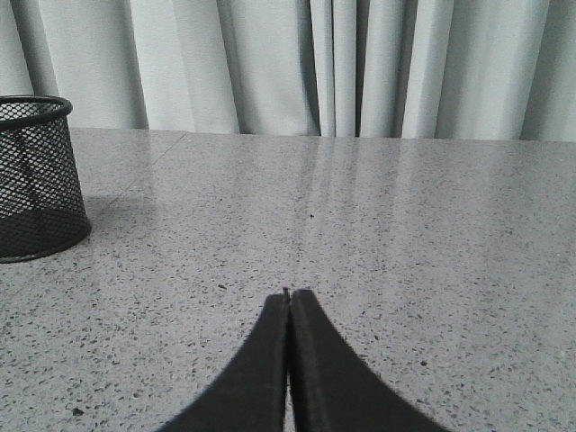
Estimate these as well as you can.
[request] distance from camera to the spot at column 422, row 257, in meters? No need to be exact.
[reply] 0.31 meters.
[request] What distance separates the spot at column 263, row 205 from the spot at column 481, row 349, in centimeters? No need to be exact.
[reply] 22 centimeters.
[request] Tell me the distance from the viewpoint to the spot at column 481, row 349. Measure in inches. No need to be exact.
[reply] 9 inches.
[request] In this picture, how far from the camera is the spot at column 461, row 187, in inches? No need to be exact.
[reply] 17 inches.
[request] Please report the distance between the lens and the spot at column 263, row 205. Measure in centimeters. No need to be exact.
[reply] 39 centimeters.
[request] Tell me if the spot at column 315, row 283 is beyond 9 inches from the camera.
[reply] Yep.
